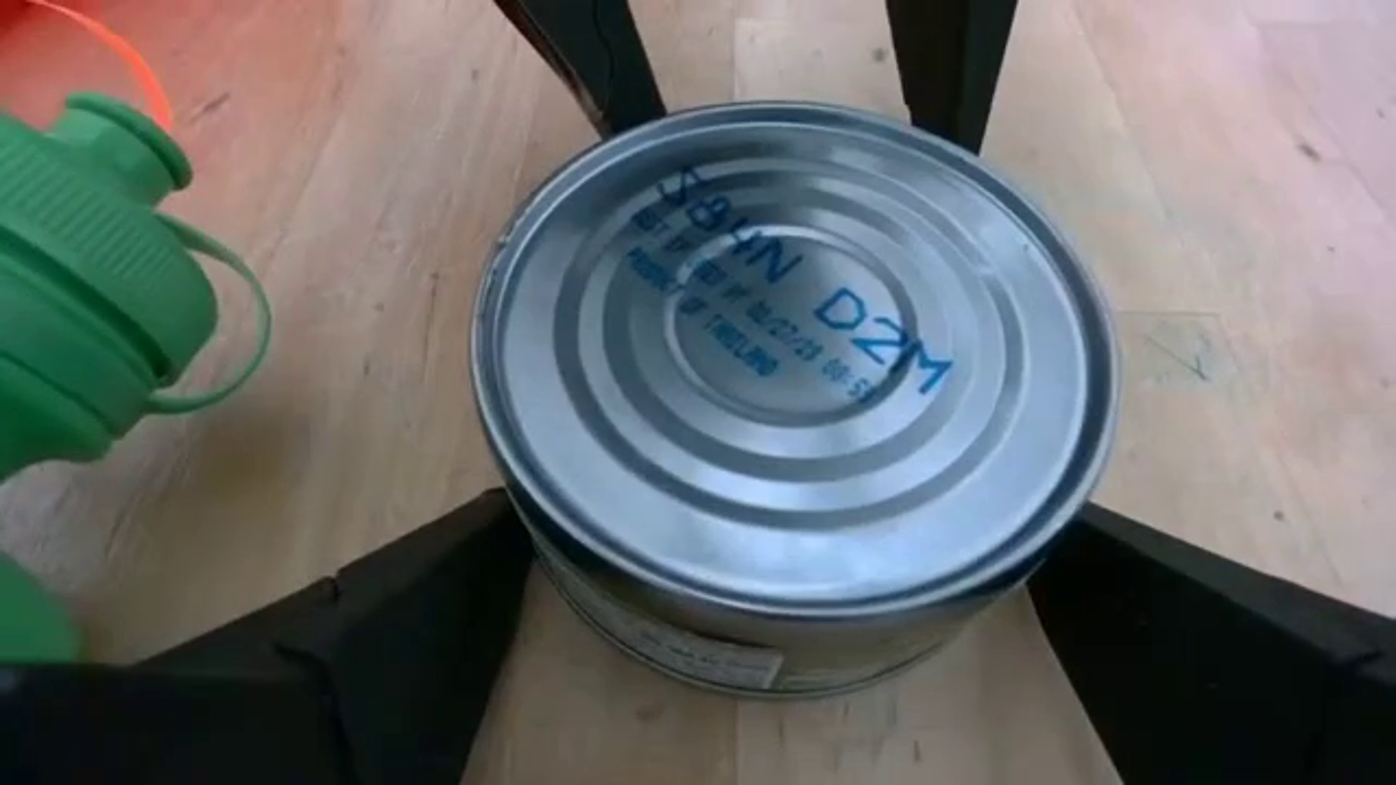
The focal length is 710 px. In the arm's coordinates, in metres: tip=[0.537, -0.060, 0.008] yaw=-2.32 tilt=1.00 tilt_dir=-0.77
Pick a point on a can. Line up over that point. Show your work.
Can: pixel (797, 373)
Spot straight below the gripper: (771, 514)
Error right in the picture ≈ -0.001 m
Error up in the picture ≈ -0.001 m
Picture right, in the arm's axes = (cos(yaw), sin(yaw)) = (cos(-2.32), sin(-2.32)) = (-0.681, -0.732)
Picture up, in the arm's axes = (-sin(yaw), cos(yaw)) = (0.732, -0.681)
Move = error right × picture right + error up × picture up = -0.001 × (-0.681, -0.732) + (-0.001) × (0.732, -0.681) = (0.000, 0.001) m
New position = tip + move = (0.537, -0.060) + (0.000, 0.001) = (0.537, -0.059) m
Distance to move = √(0.000² + 0.001²) = 0.001 m
Already lined up (within 0.02 m)? 0.001 < 0.02, so yes
